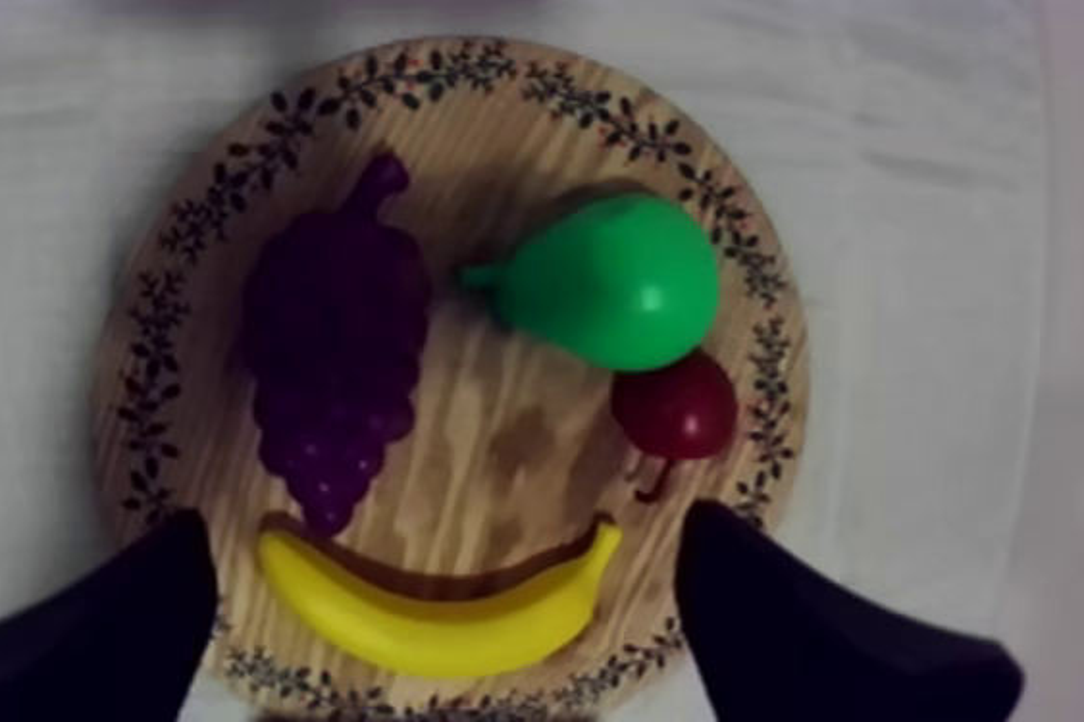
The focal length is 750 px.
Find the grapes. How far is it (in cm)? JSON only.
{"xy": [330, 366], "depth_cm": 23.3}
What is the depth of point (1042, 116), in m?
0.336
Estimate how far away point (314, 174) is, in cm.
25.1
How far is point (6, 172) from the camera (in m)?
0.233
